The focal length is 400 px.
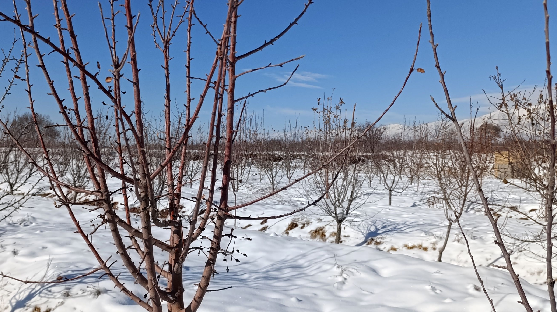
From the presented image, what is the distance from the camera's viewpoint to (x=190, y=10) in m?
1.47

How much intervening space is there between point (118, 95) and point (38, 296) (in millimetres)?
4037

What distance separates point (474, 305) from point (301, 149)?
1541cm

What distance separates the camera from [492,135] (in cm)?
905

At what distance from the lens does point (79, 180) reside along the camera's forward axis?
9897 millimetres

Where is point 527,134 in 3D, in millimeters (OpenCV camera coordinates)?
(3646, -341, 6601)

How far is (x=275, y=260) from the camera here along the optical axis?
20.1 ft

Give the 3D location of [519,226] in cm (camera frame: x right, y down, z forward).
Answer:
(482, 143, 906)

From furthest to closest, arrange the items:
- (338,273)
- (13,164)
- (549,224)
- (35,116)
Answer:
(13,164) → (338,273) → (35,116) → (549,224)

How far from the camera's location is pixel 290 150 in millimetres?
20353

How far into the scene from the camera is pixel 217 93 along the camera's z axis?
4.00 feet

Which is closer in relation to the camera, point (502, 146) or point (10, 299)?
point (10, 299)

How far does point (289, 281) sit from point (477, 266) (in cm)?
319

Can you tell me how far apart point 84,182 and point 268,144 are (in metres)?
9.09

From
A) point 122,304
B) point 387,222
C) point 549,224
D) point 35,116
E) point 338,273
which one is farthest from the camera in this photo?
point 387,222

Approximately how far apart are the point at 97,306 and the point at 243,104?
3234mm

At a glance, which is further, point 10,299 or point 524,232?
point 524,232

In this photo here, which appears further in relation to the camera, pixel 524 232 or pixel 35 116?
pixel 524 232

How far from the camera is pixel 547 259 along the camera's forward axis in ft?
3.39

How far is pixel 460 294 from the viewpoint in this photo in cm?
470

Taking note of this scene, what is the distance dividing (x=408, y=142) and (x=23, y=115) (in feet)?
78.6

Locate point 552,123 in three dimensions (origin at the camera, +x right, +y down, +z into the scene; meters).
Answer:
(0.59, -0.07, 0.98)

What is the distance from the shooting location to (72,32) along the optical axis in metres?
1.13
